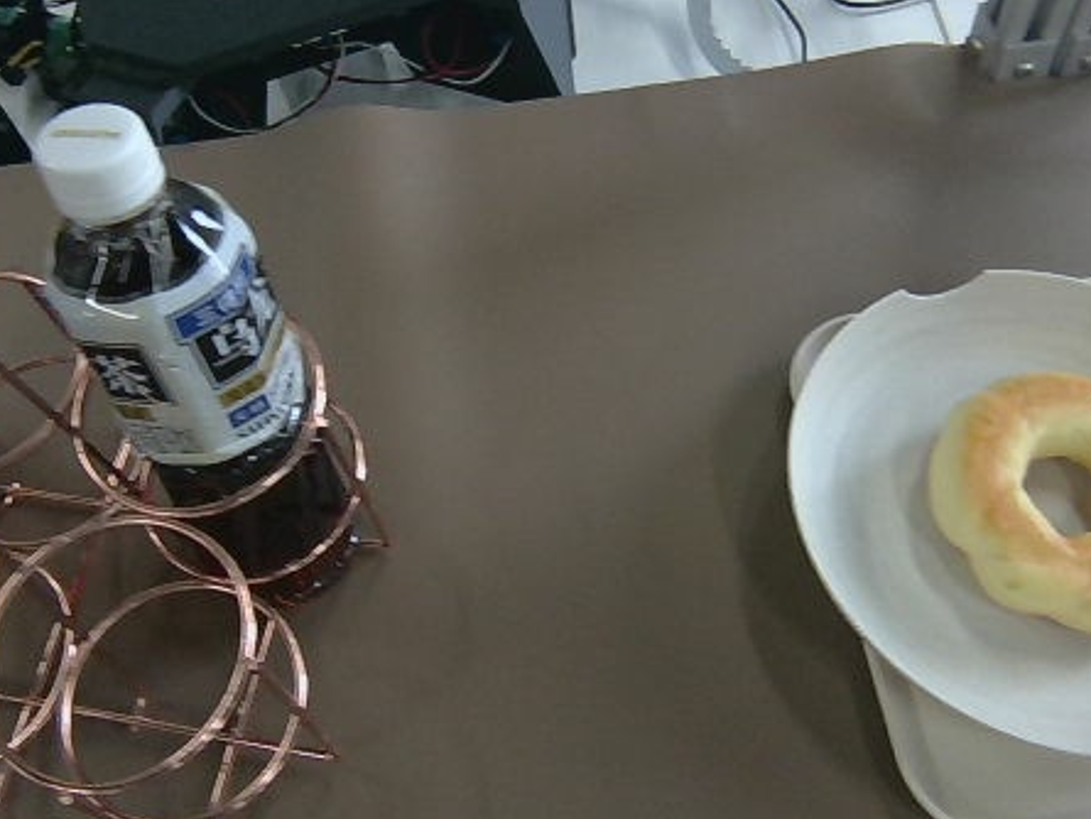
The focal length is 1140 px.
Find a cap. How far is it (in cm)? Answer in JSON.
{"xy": [94, 153], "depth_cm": 31.7}
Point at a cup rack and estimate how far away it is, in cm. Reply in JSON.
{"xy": [57, 638], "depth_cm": 46.8}
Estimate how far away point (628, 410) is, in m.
0.49
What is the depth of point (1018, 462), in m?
0.44
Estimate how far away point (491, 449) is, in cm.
49.2
